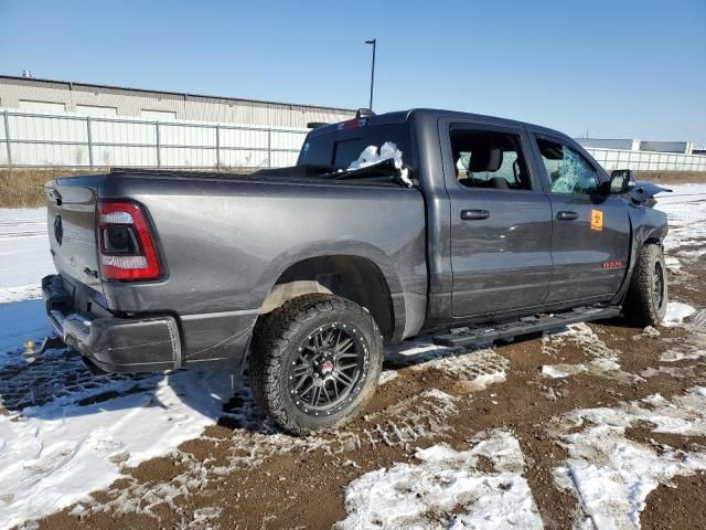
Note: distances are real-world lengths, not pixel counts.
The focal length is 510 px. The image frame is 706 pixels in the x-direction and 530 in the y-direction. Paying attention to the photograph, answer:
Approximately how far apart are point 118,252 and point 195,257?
34 centimetres

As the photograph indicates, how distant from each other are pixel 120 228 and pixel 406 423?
1.94 meters

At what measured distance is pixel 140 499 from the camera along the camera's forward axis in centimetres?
235

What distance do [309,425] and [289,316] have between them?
647mm

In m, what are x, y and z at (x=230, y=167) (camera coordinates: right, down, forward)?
(-5.55, -4.41, 23.12)

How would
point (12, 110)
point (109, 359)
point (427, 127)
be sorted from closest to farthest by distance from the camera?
point (109, 359) < point (427, 127) < point (12, 110)

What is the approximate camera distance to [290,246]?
269 cm

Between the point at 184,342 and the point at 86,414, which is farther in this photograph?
the point at 86,414

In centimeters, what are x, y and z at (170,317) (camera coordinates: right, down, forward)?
(-87, 25, 245)

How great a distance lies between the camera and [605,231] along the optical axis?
169 inches

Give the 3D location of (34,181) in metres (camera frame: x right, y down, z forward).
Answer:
(-10.05, -2.63, 16.17)

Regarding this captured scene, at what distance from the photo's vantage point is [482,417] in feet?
10.5

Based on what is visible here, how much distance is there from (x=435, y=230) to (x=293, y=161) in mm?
22522

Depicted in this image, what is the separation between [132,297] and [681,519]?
8.73 feet

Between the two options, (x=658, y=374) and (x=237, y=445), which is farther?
(x=658, y=374)

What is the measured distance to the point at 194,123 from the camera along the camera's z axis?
22.0 metres

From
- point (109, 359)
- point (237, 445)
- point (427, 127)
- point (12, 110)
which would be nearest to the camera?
point (109, 359)

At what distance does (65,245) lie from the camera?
298 cm

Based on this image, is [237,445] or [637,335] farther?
[637,335]

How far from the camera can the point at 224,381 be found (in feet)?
12.0

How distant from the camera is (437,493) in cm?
243

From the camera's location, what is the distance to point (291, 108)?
3381 cm

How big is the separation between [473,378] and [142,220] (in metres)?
2.58
